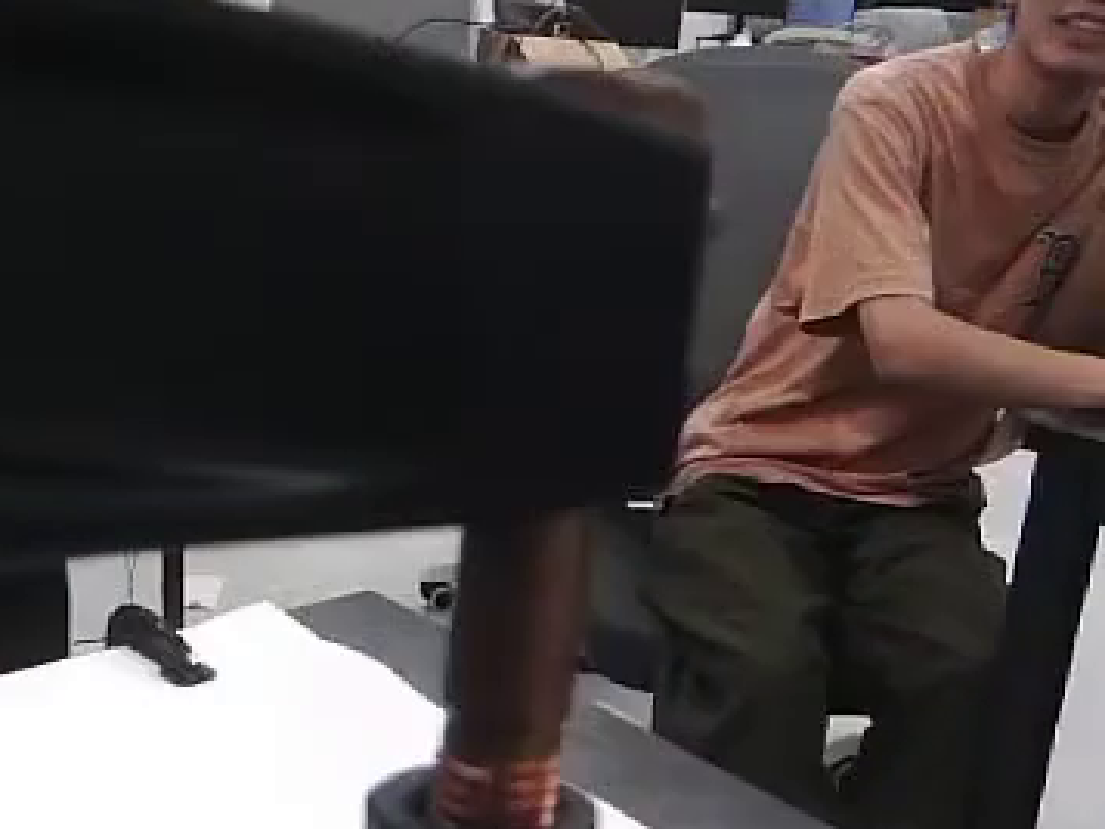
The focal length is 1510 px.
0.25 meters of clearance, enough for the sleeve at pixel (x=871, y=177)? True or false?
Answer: true
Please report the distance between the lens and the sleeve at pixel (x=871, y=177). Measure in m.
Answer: Somewhere near 1.52 meters.
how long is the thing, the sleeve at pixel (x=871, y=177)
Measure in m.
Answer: Roughly 0.22 meters at its longest.
